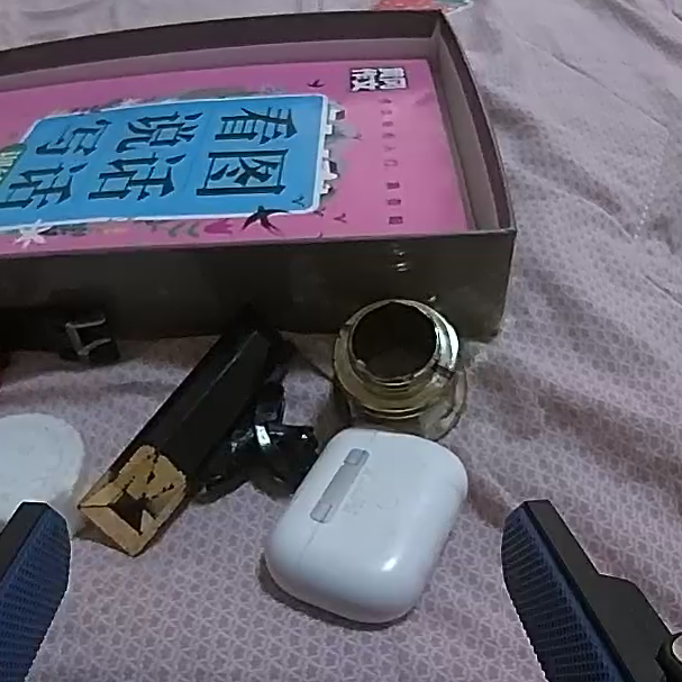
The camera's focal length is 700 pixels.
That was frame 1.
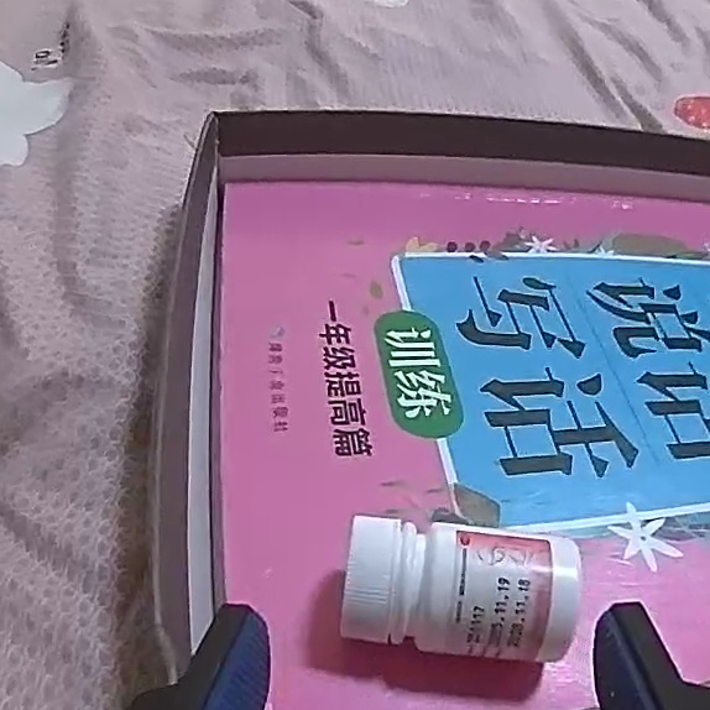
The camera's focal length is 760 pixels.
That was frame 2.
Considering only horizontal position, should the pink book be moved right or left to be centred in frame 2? left
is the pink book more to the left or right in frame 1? left
